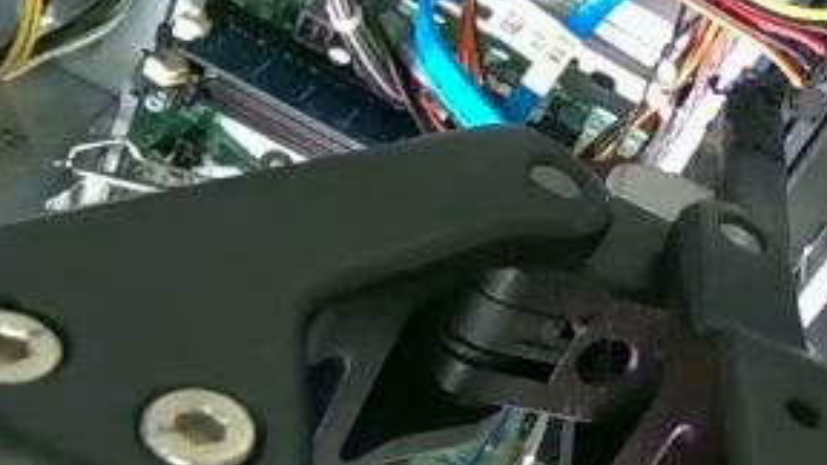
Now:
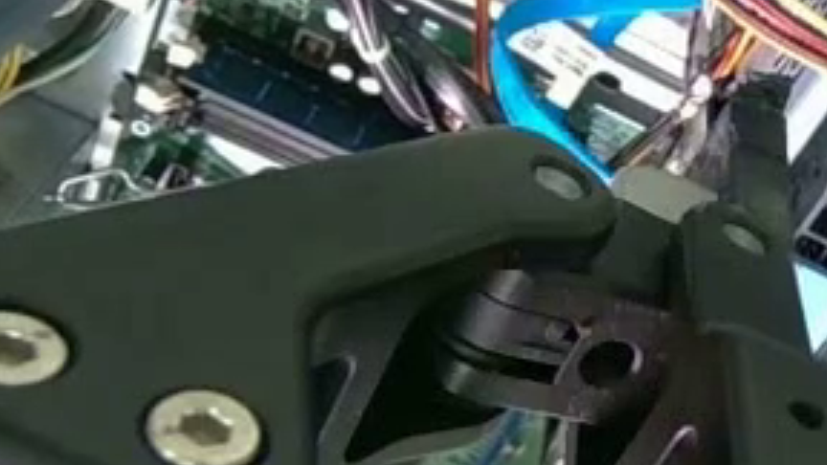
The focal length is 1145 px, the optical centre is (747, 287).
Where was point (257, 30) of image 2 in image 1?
[264, 12]
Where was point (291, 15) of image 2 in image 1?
out of view
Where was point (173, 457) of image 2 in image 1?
on the gripper
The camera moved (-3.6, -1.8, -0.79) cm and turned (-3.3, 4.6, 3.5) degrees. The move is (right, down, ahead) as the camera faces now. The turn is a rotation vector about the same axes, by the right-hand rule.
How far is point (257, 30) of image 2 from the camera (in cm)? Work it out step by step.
Match in image 1: (264, 12)
Lens distortion: small
Without the rotation = (264, 12) rotated by (3.3, -4.6, -3.5) degrees = (124, -36)
Disparity in x = 124 − 257 = -133 px
Pixels from centre = 124 − 747 = -623 px
Depth = (focal length × move right − pixels from centre × move ahead) / disparity = (1145 × (-3.6) − (-623) × (-0.79)) / (-133) = (-4122 − 492.17) / (-133) = -4614.17 / (-133) = 34.7 cm
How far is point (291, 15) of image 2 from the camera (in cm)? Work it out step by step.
Match in image 1: out of view, so can't triangulate
Estimated depth ≈ 34.6 cm
